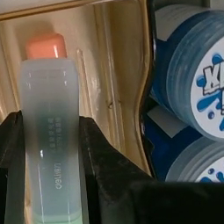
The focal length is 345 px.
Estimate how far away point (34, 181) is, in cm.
15.6
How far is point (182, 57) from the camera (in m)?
0.17
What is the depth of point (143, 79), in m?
0.18
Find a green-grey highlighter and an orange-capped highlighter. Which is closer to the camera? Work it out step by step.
Green-grey highlighter: at (47, 98), depth ≈ 13.9 cm
Orange-capped highlighter: at (46, 47), depth ≈ 20.4 cm
Comparison: 13.9 < 20.4
Closer to the camera: green-grey highlighter
